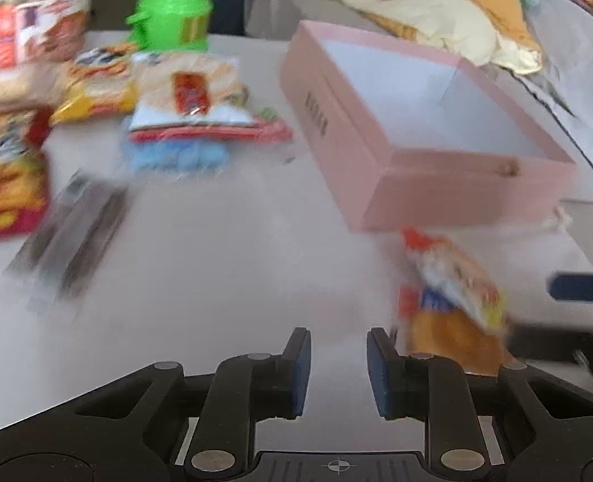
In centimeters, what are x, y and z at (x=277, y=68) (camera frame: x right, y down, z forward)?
(-2.2, -17.6, 41.0)

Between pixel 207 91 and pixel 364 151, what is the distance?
11.7 centimetres

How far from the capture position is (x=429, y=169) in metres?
0.24

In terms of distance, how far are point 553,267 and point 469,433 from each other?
11.54 inches

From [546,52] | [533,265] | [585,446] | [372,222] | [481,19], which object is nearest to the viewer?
[585,446]

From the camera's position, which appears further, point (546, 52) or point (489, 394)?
point (546, 52)

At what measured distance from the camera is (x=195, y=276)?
215 mm

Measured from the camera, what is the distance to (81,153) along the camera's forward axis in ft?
0.84

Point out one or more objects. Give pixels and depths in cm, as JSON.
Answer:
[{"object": "empty pink box", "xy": [427, 134], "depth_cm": 39.2}, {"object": "large jar", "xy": [28, 9], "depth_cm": 24.4}]

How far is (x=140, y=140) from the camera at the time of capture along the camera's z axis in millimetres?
250

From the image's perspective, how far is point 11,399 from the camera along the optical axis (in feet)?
0.47

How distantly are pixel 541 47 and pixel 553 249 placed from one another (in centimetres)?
93.7

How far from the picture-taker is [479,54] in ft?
2.58

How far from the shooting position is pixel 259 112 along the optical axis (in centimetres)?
33.5

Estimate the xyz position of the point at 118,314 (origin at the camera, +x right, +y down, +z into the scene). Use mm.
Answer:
(-85, 35, 188)

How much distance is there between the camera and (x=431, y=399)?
0.08m

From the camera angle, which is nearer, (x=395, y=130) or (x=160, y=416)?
(x=160, y=416)

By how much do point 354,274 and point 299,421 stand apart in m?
0.10
